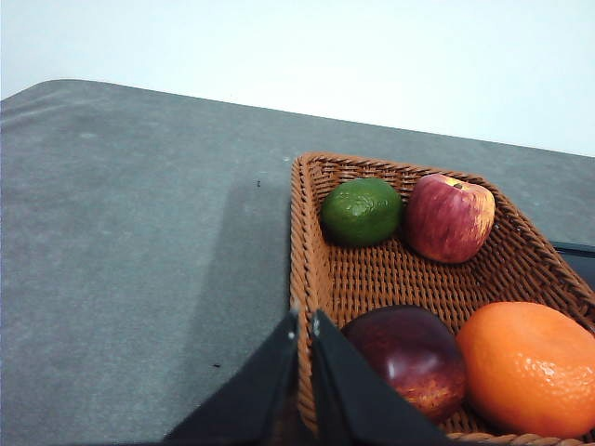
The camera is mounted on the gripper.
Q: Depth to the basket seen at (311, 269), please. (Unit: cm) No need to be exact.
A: Approximately 25 centimeters.
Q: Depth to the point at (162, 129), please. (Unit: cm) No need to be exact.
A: Approximately 57 centimeters.
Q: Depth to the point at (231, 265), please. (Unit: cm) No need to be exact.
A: Approximately 34 centimeters.
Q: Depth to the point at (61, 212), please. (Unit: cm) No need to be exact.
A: Approximately 37 centimeters.
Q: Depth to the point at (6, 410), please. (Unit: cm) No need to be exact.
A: Approximately 21 centimeters.
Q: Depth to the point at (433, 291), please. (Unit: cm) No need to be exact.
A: Approximately 34 centimeters.
